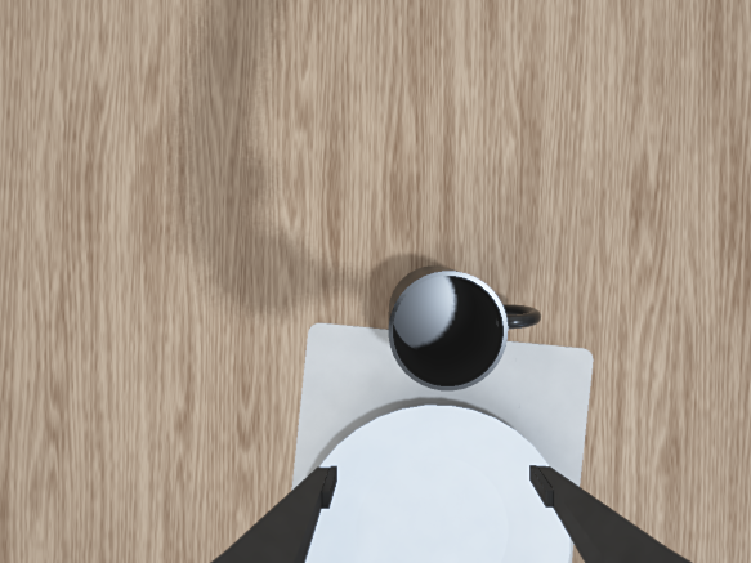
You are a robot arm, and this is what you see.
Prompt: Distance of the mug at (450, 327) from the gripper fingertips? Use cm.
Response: Approximately 30.7 centimetres.

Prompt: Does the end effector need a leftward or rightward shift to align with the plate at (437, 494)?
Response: The answer is right.

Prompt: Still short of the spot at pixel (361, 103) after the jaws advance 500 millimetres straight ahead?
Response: no

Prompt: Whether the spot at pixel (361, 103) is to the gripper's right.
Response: no

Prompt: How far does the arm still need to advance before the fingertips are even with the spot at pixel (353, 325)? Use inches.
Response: I'd say 12.2 inches.

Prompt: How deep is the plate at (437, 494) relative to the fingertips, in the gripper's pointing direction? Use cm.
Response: It's 30.9 centimetres.

